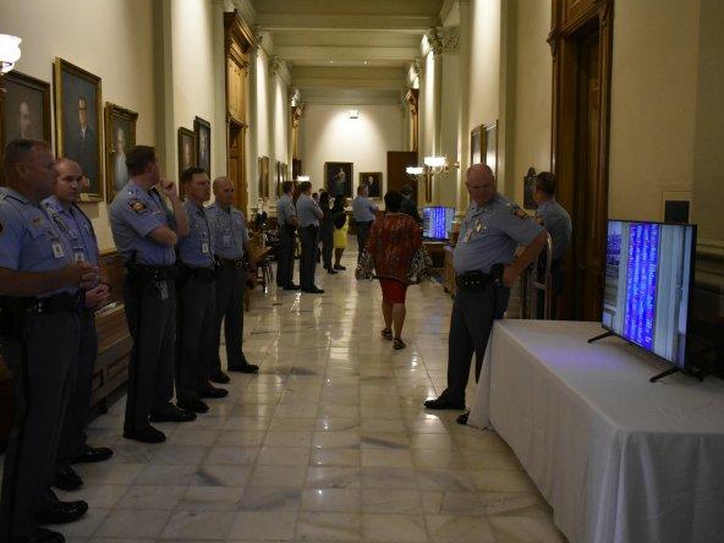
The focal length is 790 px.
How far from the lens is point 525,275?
6.31 metres

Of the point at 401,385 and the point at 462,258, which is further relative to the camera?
the point at 401,385

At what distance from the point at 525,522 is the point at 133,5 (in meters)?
6.60

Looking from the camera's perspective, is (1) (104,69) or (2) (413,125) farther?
(2) (413,125)

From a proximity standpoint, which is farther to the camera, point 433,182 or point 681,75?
point 433,182

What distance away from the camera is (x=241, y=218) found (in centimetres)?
616

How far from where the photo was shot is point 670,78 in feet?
15.0

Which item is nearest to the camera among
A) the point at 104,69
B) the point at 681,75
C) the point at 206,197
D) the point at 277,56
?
the point at 681,75

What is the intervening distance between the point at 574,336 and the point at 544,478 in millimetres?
881

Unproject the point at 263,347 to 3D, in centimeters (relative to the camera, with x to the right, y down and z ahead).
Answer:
(-96, 74, 763)

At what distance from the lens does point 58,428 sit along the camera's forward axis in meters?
3.29

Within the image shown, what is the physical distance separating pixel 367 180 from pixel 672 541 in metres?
24.8

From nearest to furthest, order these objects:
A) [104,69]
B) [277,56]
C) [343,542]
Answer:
[343,542] < [104,69] < [277,56]

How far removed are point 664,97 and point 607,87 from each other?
1113mm

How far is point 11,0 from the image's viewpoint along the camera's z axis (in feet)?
16.5

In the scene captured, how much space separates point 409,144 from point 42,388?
22324 millimetres

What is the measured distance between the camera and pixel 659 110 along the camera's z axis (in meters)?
4.73

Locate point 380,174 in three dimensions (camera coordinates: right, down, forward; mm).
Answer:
(653, -3361, 27141)

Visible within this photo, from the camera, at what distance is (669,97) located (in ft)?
15.0

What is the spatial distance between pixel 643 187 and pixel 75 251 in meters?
3.42

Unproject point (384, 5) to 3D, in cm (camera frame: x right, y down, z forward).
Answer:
(45, -534, 1576)

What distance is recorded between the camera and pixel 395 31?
16.3 metres

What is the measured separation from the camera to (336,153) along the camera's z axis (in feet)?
89.0
